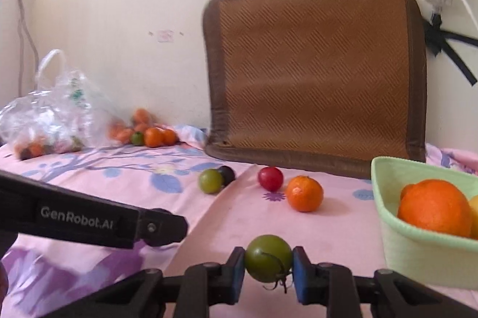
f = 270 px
To crop the mandarin located at (304, 193) out of this picture while leaving the green fruit located at (210, 181) in, which edge, right or left, should the crop come from?
A: left
B: right
Answer: B
Does hugging the left side of the frame give more or less clearance from the pale green basket located at (455, 265) than hugging the right side?
A: more
B: less
Answer: A
